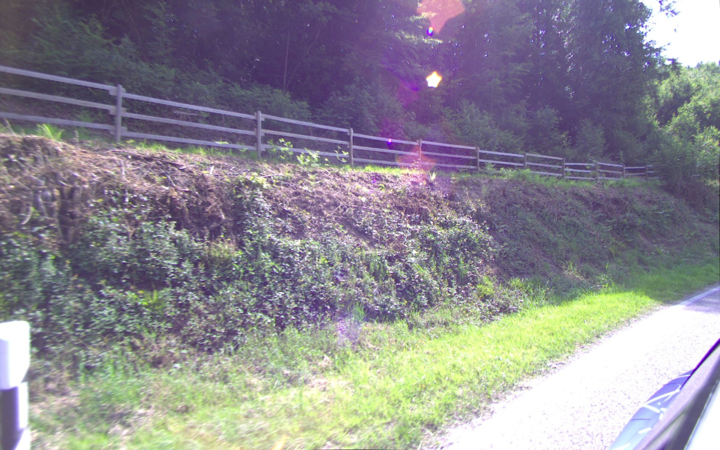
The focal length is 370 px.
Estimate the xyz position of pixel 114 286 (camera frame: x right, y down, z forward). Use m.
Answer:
(-2.88, 0.75, 4.45)

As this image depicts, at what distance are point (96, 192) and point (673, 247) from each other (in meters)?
18.7

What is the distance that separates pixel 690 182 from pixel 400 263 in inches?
820

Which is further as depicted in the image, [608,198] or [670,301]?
[608,198]

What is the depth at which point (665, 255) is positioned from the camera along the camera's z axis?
13748 mm

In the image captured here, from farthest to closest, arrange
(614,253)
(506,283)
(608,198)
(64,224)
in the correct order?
1. (608,198)
2. (614,253)
3. (506,283)
4. (64,224)

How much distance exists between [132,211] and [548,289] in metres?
8.36

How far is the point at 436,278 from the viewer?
7.54m

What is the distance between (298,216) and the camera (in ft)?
22.6

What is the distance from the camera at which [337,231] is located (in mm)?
7138

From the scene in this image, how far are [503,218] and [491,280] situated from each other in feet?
9.75

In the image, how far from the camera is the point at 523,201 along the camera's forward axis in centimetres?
1183

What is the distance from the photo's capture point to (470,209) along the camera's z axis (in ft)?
32.7

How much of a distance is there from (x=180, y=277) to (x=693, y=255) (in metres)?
17.8

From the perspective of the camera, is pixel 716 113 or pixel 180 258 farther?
pixel 716 113

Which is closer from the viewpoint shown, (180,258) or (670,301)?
(180,258)

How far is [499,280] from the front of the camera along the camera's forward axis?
854 cm

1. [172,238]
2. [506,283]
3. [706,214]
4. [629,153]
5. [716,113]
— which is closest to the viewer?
[172,238]

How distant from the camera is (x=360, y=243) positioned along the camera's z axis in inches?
281

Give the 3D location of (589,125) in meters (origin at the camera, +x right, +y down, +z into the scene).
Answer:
(16.94, -6.60, 26.95)

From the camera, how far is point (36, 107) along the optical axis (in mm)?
8819

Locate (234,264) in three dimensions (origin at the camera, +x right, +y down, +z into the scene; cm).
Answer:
(-175, 62, 541)

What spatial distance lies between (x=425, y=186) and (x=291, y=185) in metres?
3.97
